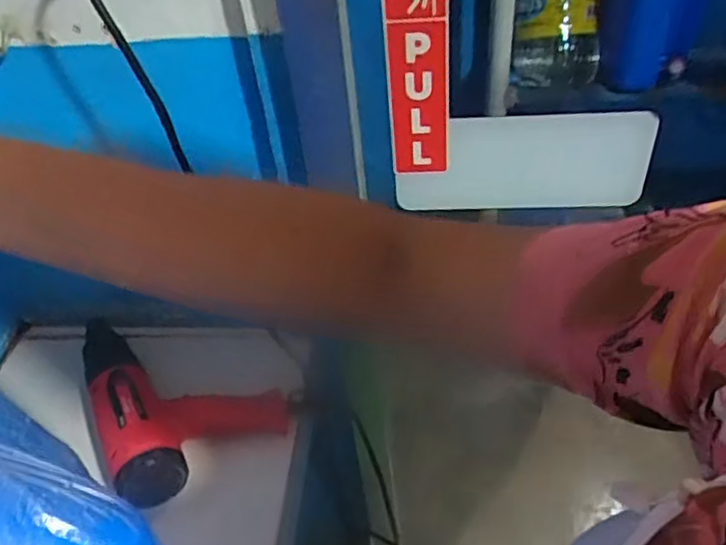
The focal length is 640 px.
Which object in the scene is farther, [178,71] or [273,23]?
[178,71]

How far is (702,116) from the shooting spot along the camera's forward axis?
1577 mm

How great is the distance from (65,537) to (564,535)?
1.344m

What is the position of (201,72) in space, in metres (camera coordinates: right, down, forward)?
(-0.147, -0.183, 0.583)

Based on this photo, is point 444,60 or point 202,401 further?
point 202,401

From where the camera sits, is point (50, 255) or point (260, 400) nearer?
point (50, 255)

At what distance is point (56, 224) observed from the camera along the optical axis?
29.4 centimetres

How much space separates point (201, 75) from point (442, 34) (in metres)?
0.224

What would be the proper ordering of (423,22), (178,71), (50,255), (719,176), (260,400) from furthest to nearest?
1. (719,176)
2. (260,400)
3. (178,71)
4. (423,22)
5. (50,255)

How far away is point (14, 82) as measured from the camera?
616 millimetres

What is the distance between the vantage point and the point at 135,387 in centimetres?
69.3

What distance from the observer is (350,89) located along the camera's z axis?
0.551 metres

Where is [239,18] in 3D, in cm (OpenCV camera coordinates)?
(-10.4, -21.3, 53.6)

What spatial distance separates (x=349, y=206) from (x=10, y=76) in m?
0.436

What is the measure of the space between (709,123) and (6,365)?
63.24 inches

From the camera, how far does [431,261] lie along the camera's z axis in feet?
1.192

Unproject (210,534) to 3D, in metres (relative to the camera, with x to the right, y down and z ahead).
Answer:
(-0.151, 0.259, 0.632)

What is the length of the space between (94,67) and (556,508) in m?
1.249

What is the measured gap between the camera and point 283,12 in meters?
0.502

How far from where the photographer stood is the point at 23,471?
26.8 centimetres

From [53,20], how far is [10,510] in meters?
0.472

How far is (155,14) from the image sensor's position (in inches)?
23.38

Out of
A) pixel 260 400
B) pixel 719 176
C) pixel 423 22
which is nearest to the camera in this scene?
pixel 423 22
